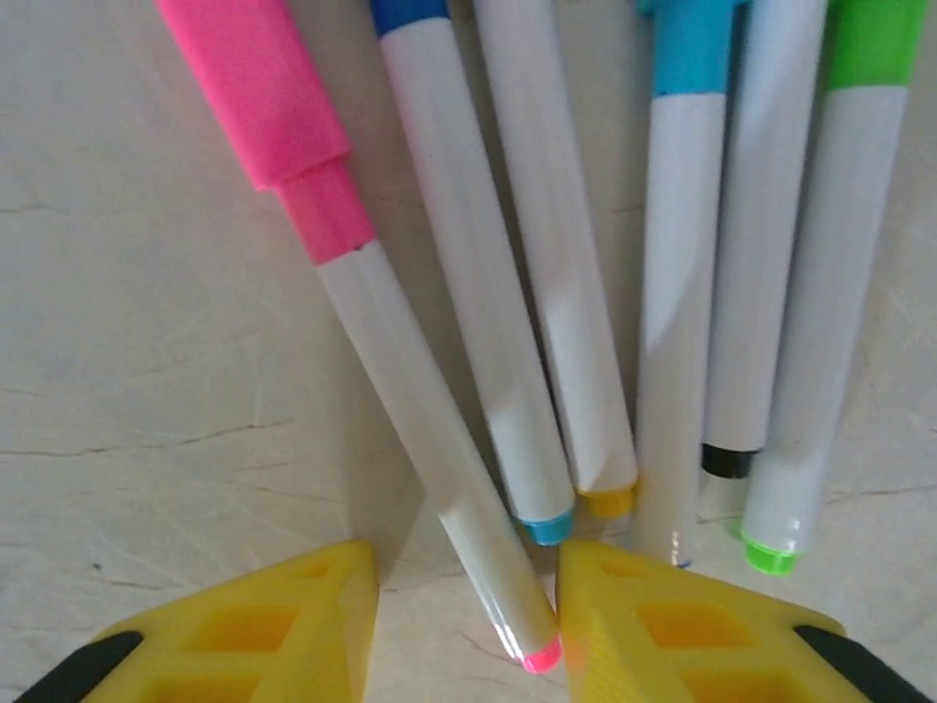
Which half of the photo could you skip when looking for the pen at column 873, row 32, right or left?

left

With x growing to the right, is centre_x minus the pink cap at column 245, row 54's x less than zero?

no

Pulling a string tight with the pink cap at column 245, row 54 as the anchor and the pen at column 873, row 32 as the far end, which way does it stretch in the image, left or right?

right

